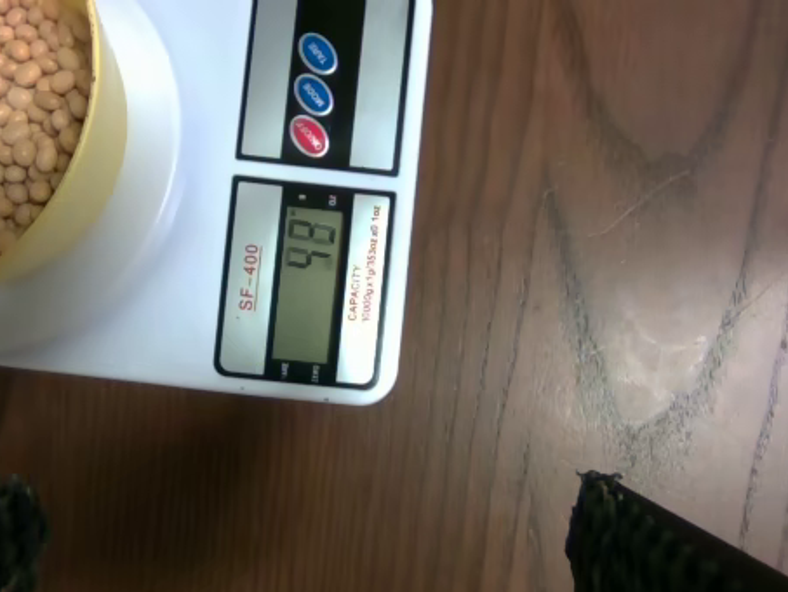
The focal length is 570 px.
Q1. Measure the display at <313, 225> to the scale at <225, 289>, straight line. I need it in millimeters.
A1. 38 millimeters

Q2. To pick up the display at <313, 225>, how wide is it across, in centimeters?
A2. 2.0 centimeters

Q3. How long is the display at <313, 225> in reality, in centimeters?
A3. 5.2 centimeters

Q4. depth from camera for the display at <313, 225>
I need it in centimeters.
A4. 19.6 centimeters

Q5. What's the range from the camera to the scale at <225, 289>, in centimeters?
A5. 19.5 centimeters

